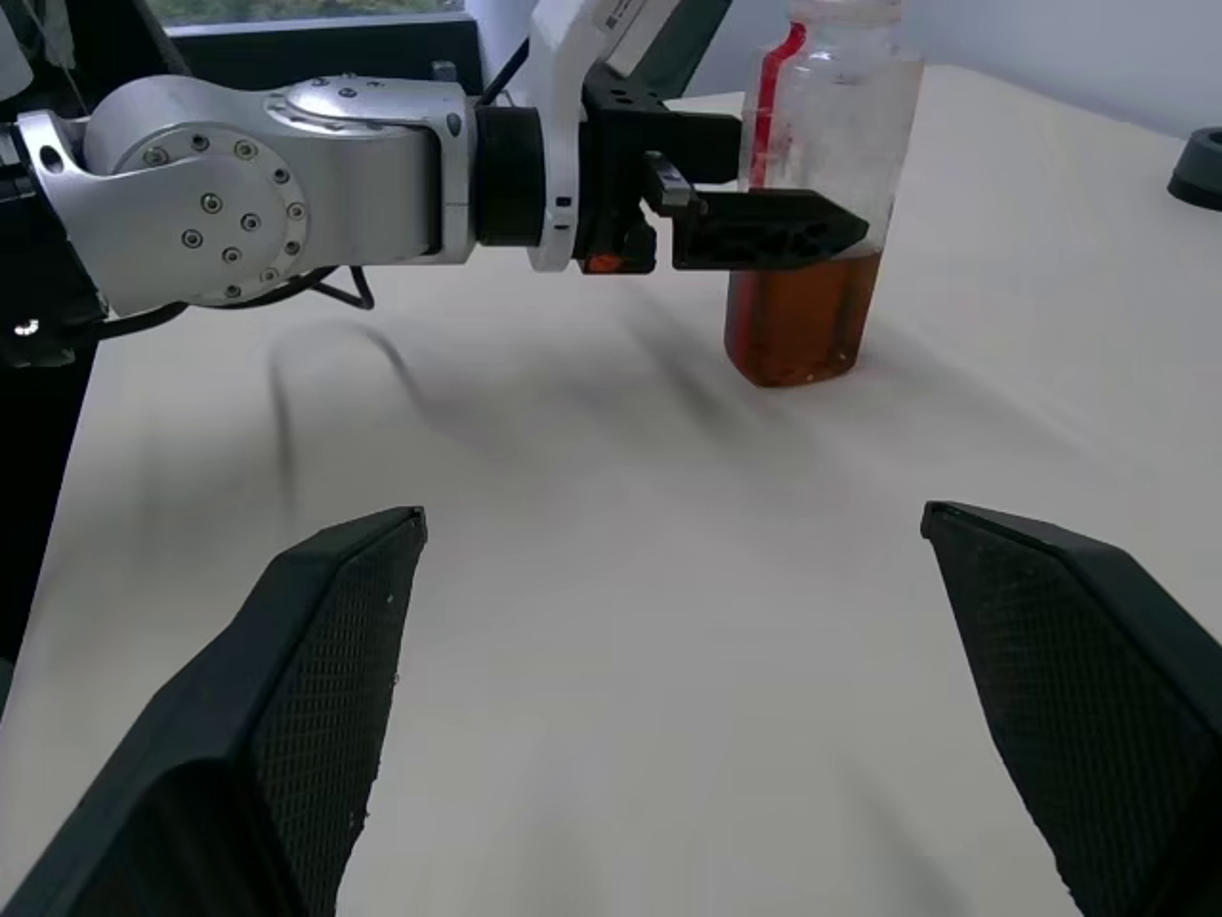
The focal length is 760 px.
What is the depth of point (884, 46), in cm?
26.4
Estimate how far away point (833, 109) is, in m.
0.260
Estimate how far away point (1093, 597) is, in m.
0.070
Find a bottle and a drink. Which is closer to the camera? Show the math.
Bottle: at (829, 113), depth ≈ 26.0 cm
Drink: at (795, 325), depth ≈ 32.1 cm
Comparison: 26.0 < 32.1
Answer: bottle
